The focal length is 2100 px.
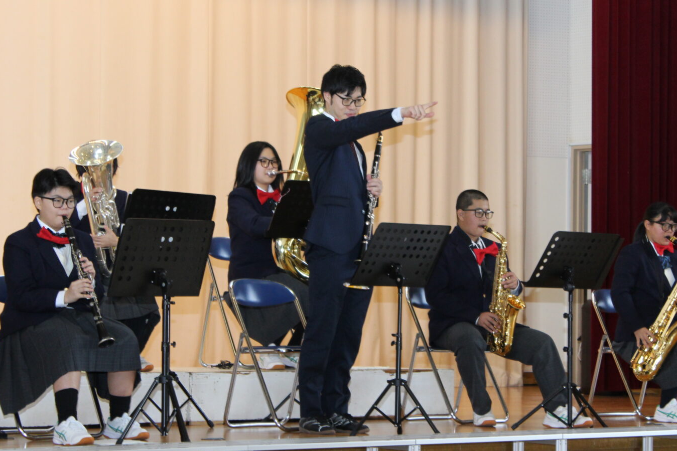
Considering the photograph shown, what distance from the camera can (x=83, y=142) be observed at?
1359cm

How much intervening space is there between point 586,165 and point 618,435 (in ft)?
26.2

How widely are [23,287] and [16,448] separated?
81 centimetres

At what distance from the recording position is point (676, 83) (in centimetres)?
1532

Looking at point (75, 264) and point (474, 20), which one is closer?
point (75, 264)

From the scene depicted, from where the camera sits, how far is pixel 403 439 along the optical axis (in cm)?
808

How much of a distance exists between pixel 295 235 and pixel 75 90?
4308 millimetres

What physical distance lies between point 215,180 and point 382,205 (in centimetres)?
151

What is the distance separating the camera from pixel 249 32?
14.5 metres

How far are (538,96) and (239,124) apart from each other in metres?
3.28

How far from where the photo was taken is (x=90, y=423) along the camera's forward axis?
31.6 feet

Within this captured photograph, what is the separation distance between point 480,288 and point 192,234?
2.75 metres

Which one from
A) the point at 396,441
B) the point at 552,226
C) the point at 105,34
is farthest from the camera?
the point at 552,226

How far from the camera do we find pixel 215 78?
14.3m

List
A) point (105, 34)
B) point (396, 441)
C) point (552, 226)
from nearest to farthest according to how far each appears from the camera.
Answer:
point (396, 441), point (105, 34), point (552, 226)

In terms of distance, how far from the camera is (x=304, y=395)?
8.63 metres

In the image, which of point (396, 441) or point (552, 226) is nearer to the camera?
point (396, 441)

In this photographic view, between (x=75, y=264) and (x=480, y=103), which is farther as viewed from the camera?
(x=480, y=103)

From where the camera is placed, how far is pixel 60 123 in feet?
43.8

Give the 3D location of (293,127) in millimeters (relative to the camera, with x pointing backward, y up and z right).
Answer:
(-14717, 686, -313)

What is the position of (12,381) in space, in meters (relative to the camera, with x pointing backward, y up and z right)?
(-8.26, -0.61, -1.28)

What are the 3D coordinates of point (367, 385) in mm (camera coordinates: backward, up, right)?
(-10713, -816, 148)

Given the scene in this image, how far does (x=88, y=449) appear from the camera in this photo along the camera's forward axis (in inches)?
281
